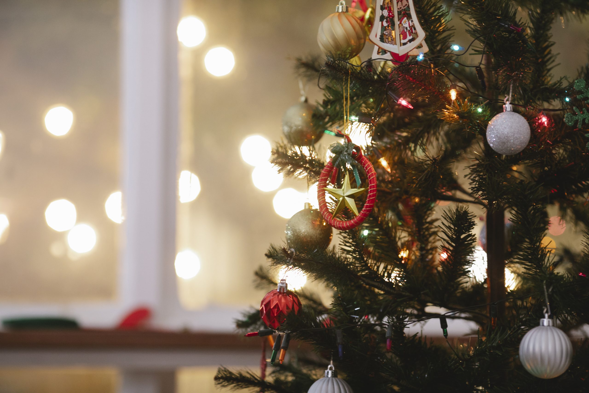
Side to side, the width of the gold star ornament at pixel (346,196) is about 50 millimetres.
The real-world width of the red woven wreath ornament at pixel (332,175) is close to 67 millimetres.
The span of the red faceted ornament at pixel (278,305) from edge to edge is 48 millimetres.
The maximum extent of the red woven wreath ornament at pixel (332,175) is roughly 108 millimetres.
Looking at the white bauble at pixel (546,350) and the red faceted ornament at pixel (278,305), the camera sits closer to the white bauble.
